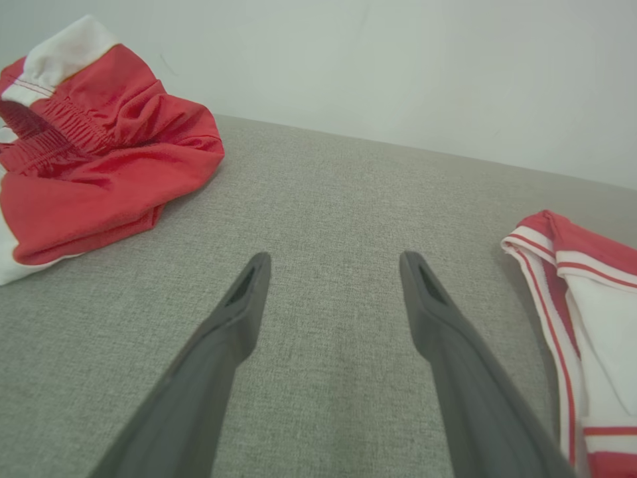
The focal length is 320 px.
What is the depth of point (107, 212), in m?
0.186
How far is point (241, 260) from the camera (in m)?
0.205
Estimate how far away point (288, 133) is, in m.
0.384
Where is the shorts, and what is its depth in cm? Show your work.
Location: (93, 153)
Opposite edges: (16, 61), (126, 237)
Span in pixels = sqrt((126 - 16)^2 + (237 - 61)^2) = 208 px
True span: about 12.7 cm
Distance from the camera = focal length * true span / span in pixels = 320 * 12.7 / 208 = 19.5 cm
